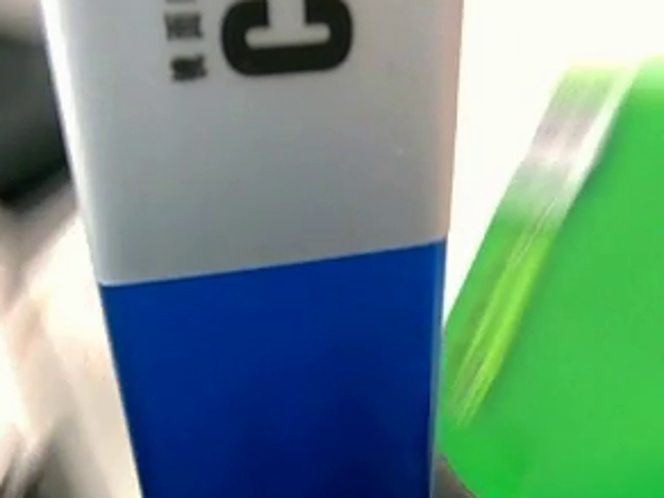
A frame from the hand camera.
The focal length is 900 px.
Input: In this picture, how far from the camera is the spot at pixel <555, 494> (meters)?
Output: The depth is 0.387 meters.
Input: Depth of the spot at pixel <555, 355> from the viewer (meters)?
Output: It's roughly 0.421 meters from the lens.
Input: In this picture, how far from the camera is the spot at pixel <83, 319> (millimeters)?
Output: Roughly 644 millimeters.
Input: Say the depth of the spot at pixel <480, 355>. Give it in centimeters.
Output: Looks like 44.4 centimeters.
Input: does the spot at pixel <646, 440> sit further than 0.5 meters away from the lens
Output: no
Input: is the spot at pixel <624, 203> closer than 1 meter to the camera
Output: yes
